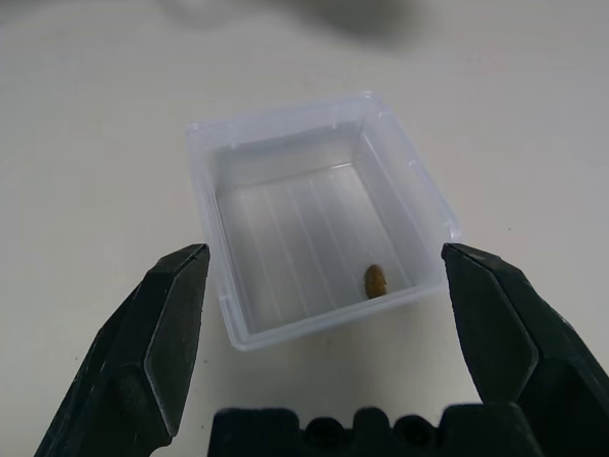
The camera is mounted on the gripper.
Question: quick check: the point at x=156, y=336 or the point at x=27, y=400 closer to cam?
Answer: the point at x=156, y=336

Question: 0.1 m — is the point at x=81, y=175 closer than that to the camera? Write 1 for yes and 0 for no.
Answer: 0

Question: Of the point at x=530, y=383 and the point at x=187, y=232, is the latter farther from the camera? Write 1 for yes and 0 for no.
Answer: 1

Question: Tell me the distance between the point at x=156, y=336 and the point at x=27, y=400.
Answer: 0.138 m

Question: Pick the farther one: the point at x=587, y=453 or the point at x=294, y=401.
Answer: the point at x=294, y=401

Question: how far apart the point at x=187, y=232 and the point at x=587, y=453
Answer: 0.189 m

